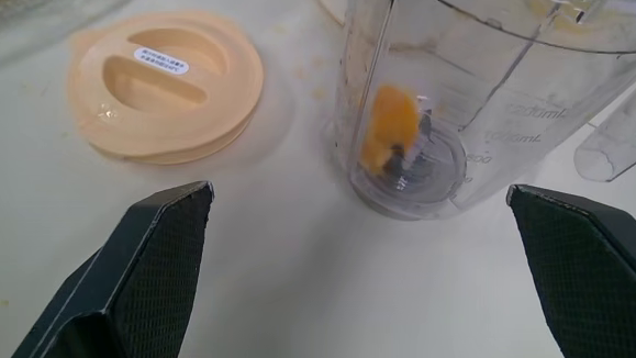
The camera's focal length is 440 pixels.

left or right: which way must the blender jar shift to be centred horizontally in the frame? left
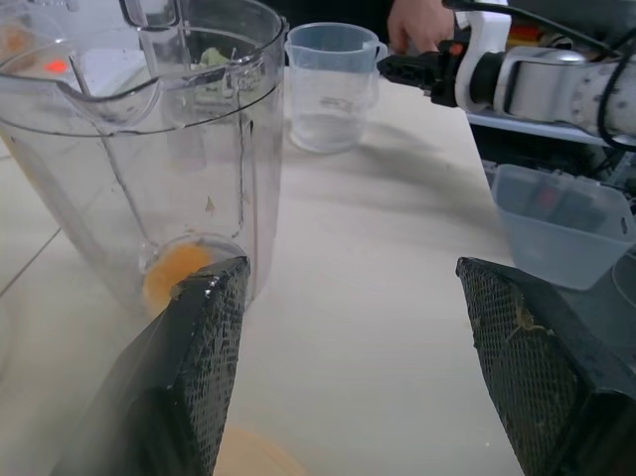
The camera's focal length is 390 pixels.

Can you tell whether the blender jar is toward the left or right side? left
